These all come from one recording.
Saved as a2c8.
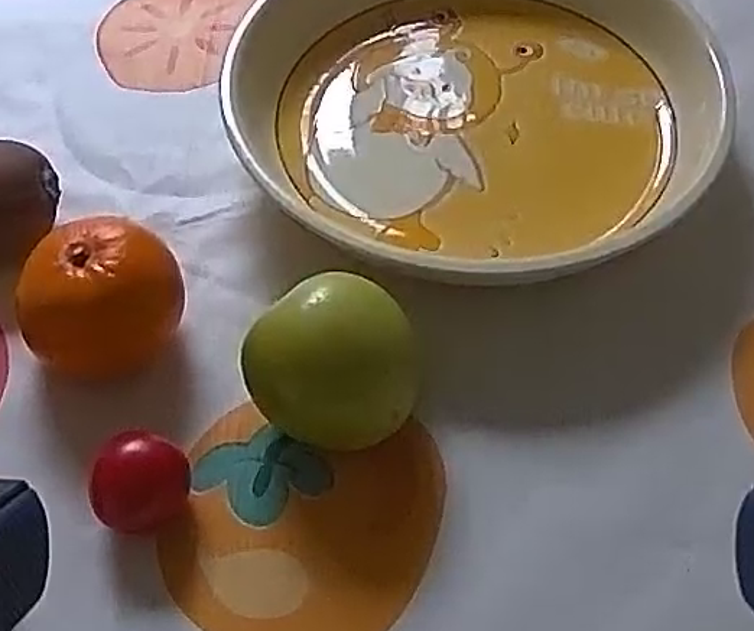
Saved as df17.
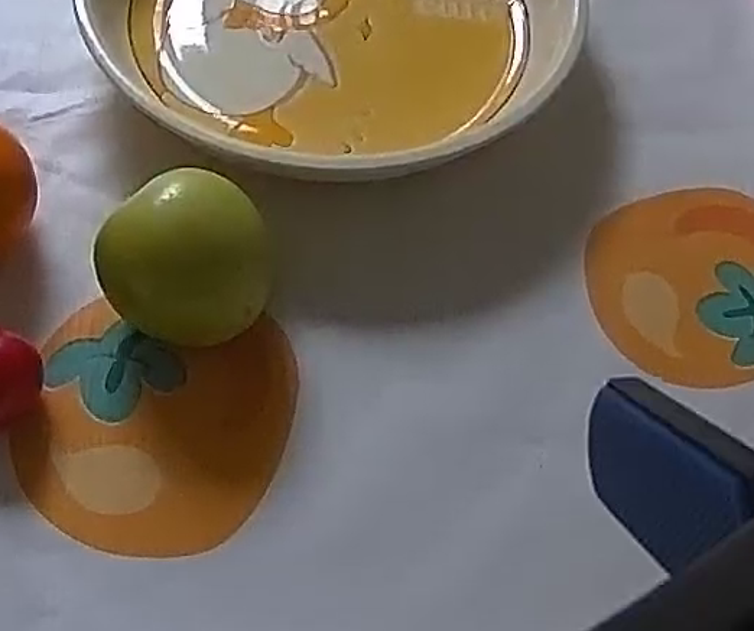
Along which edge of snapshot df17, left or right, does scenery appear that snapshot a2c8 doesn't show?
right
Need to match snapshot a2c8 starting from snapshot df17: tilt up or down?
up
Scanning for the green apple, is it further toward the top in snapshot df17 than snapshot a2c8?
yes
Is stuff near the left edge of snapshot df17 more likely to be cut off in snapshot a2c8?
no
